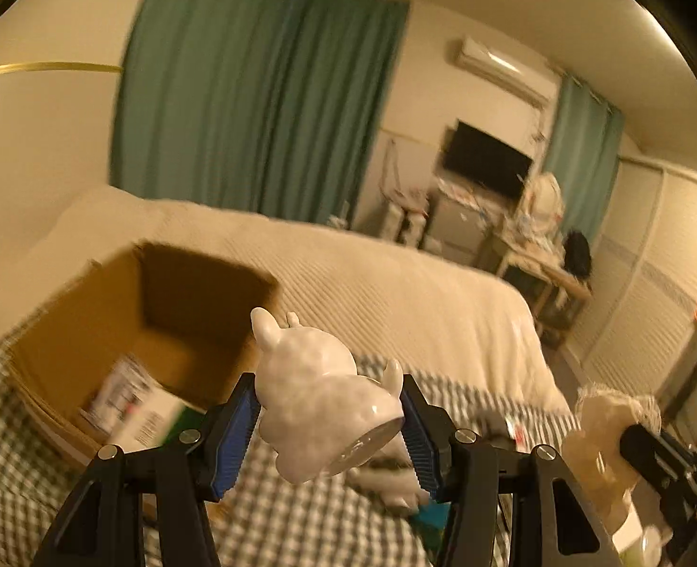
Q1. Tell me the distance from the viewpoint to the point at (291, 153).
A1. Roughly 219 cm.

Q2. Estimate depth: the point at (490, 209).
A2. 215 cm or so.

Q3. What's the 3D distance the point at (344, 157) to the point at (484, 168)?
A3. About 112 cm apart.

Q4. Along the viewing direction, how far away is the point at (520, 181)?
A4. Somewhere near 199 cm.

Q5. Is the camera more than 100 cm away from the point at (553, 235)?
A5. Yes

